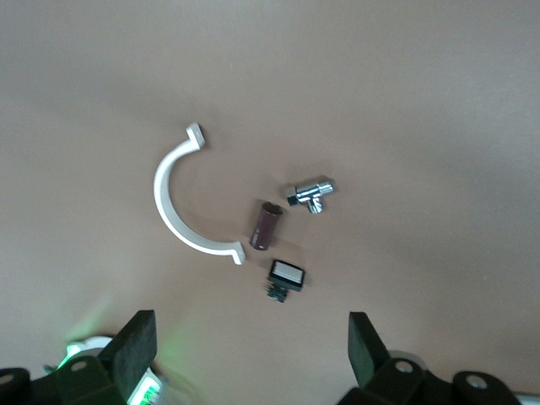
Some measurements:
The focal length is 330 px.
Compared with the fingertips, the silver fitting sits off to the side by 0.059m to the right.
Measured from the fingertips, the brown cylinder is 0.267m away.
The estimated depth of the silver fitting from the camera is 0.409m.
